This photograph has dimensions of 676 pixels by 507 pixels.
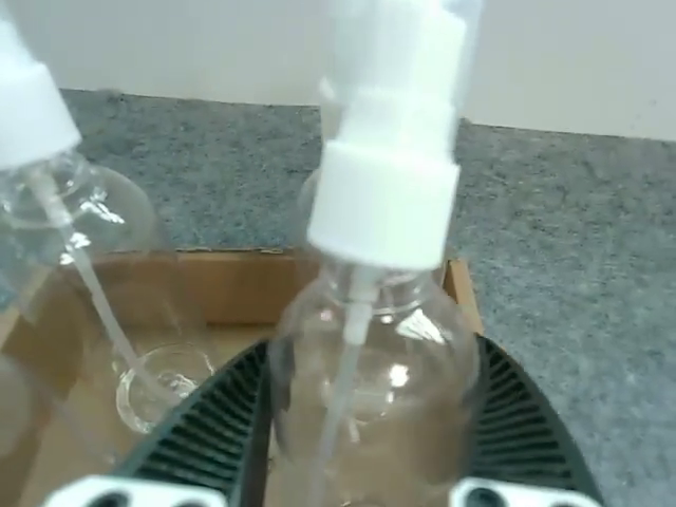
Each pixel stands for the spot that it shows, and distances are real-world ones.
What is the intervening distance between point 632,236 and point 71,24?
14.23 inches

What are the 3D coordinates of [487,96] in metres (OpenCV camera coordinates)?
(0.085, -0.099, 0.299)

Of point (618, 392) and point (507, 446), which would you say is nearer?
point (507, 446)

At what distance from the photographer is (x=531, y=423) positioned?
89 millimetres

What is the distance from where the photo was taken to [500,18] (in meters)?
0.268

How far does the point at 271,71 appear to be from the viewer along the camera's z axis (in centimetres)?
31.2

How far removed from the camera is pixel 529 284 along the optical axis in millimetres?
218

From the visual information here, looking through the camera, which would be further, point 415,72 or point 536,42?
point 536,42

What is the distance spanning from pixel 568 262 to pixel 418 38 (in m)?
0.187

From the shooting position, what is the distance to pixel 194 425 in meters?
0.085

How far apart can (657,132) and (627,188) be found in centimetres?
6.4

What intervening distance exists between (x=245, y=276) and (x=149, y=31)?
215mm

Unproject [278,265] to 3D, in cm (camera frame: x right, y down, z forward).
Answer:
(-2.8, 0.4, 18.1)

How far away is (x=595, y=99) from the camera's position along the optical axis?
290 mm

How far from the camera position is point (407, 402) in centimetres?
8.7

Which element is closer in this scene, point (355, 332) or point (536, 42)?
point (355, 332)

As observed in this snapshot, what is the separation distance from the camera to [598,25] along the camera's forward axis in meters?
0.262

